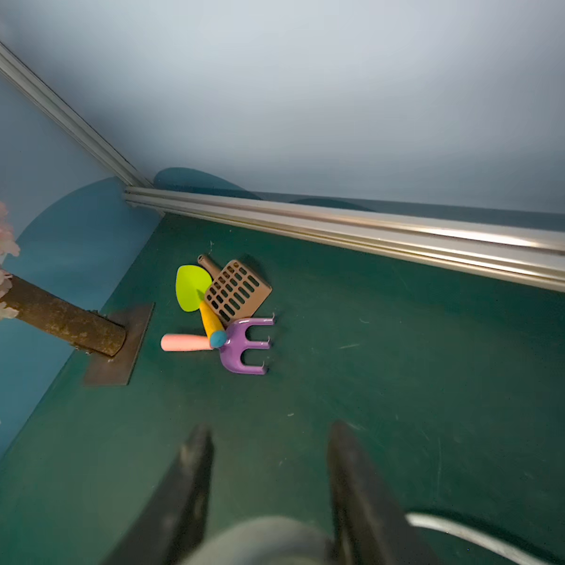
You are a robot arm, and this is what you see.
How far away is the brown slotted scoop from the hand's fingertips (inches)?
15.7 in
